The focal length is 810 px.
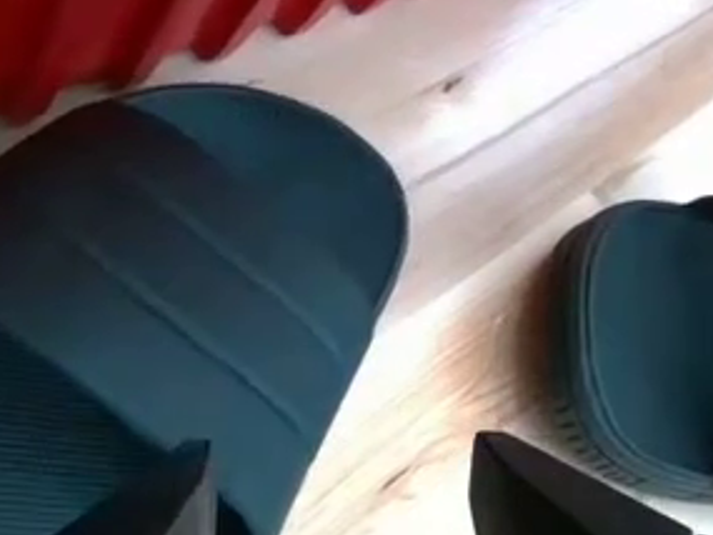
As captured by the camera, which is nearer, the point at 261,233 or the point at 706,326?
the point at 261,233

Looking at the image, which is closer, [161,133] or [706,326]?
[161,133]

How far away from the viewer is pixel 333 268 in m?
0.186

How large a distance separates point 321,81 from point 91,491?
16.0 centimetres

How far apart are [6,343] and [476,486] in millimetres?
104

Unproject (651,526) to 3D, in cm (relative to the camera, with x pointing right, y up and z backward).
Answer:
(2.8, -2.5, -7.7)

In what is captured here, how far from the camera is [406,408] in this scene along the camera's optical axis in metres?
0.238

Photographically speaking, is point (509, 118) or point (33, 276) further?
point (509, 118)

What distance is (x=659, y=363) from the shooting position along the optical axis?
25.9cm

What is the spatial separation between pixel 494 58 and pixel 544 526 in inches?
10.14

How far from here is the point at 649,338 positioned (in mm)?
261

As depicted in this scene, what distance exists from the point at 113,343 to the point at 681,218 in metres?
0.215

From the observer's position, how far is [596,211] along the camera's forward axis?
0.312 m

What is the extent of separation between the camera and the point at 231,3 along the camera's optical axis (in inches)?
8.88

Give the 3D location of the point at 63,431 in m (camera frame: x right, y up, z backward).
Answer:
(-0.061, -0.034, -0.160)

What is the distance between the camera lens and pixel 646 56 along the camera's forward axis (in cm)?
36.6

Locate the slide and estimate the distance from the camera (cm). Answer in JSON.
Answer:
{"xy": [73, 351], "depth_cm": 14.1}

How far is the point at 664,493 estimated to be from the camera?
266 millimetres
